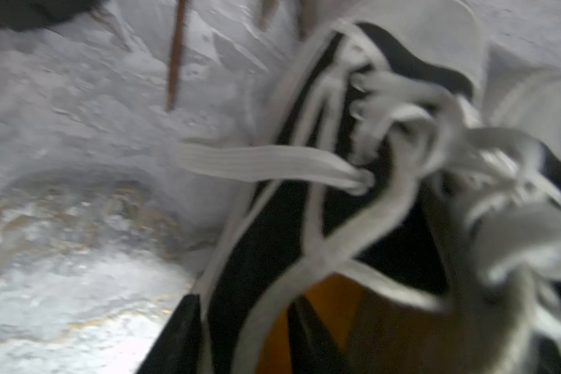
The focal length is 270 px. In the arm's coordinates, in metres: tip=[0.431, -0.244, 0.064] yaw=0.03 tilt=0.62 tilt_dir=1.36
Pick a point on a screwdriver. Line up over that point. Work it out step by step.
Screwdriver: pixel (179, 28)
Going straight down, the gripper lands at: (230, 272)
Error right in the picture: about -0.030 m
Error up in the picture: about 0.126 m
Picture right, in the arm's axes = (cos(yaw), sin(yaw)) = (cos(0.03), sin(0.03)) = (1.000, 0.030)
Picture up, in the arm's axes = (-sin(yaw), cos(yaw)) = (-0.030, 1.000)
Move = error right * picture right + error up * picture up = -0.030 * (1.000, 0.030) + 0.126 * (-0.030, 1.000) = (-0.034, 0.125) m
Target = tip + move = (0.431, -0.244) + (-0.034, 0.125) = (0.397, -0.119) m
Distance to move = sqrt((-0.034)^2 + 0.125^2) = 0.130 m
Lined up already (within 0.02 m)? 0.130 >= 0.02, so no
